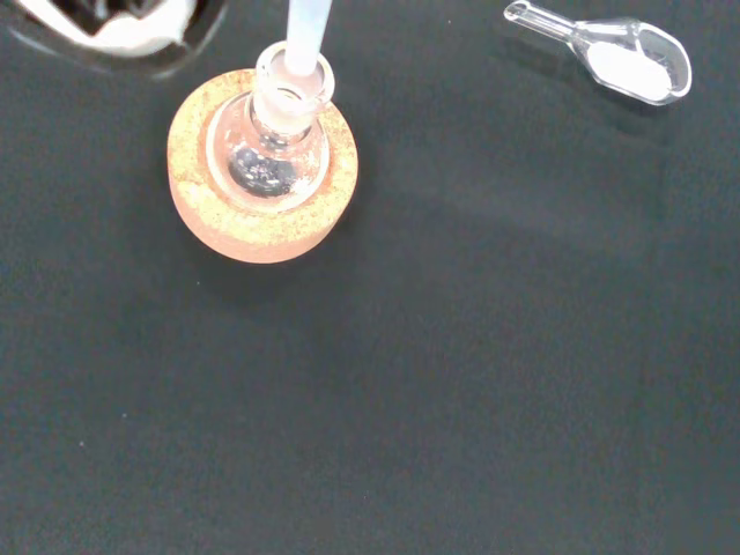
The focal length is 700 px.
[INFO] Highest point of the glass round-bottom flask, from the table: 3.5 in
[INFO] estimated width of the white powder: 0.8 in
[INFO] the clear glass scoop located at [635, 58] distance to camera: 15.1 in
